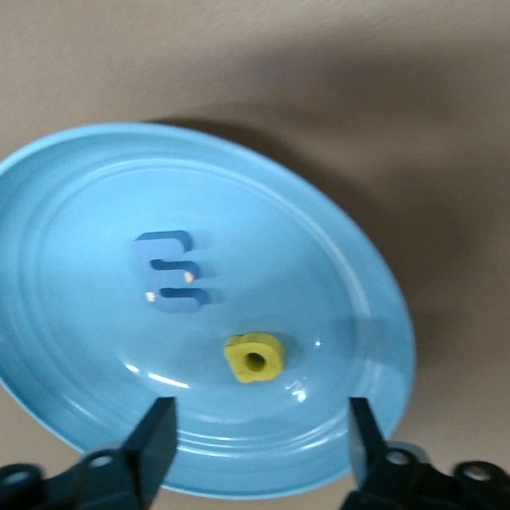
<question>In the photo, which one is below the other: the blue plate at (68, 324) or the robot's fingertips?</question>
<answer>In the photo, the robot's fingertips are below the blue plate at (68, 324).</answer>
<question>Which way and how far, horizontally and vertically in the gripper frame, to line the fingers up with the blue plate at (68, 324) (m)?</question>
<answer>The gripper should go 0.097 m left and 0.027 m up.</answer>
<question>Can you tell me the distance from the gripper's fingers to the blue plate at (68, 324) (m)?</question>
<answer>About 0.108 m from the blue plate at (68, 324).</answer>
